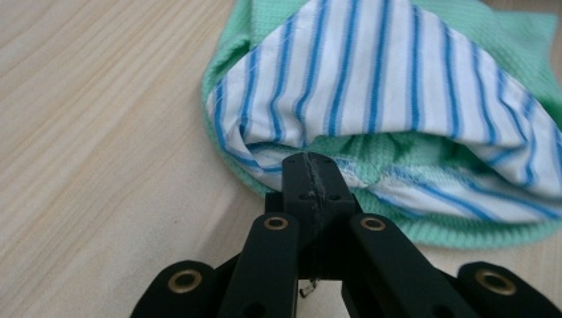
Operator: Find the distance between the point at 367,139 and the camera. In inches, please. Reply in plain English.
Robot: The distance between the lens and the point at 367,139 is 4.6 inches.
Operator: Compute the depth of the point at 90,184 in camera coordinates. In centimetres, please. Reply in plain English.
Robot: Measured from the camera, the point at 90,184 is 12.2 centimetres away.
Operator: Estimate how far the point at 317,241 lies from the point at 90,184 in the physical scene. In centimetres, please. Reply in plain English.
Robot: Straight-line distance, the point at 90,184 to the point at 317,241: 10.2 centimetres.
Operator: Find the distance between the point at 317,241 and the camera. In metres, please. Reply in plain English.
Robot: The point at 317,241 lies at roughly 0.078 metres from the camera.
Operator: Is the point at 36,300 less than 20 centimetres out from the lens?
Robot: yes
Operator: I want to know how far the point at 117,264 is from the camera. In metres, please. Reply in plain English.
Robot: The z-distance from the camera to the point at 117,264 is 0.112 metres.
